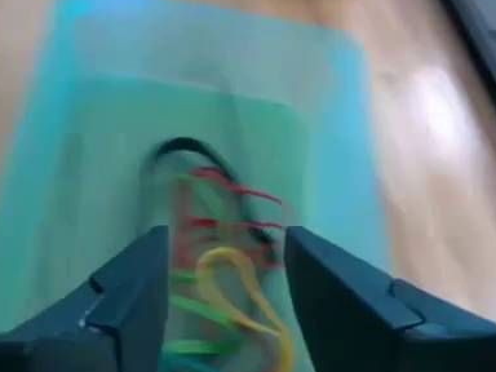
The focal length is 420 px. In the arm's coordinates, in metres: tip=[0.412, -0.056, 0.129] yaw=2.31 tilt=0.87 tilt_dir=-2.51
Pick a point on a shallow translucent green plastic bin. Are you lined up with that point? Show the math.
Shallow translucent green plastic bin: pixel (163, 69)
Where the gripper would land if lowered straight down: (184, 332)
Error right in the picture ≈ -0.020 m
Error up in the picture ≈ 0.177 m
Picture right, in the arm's axes = (cos(yaw), sin(yaw)) = (cos(2.31), sin(2.31)) = (-0.674, 0.739)
Picture up, in the arm's axes = (-sin(yaw), cos(yaw)) = (-0.739, -0.674)
Move = error right × picture right + error up × picture up = -0.020 × (-0.674, 0.739) + 0.177 × (-0.739, -0.674) = (-0.117, -0.134) m
Target = tip + move = (0.412, -0.056) + (-0.117, -0.134) = (0.295, -0.190) m
Length of the move = √((-0.117)² + (-0.134)²) = 0.178 m
Lined up (within 0.02 m)? 0.178 ≥ 0.02, so no
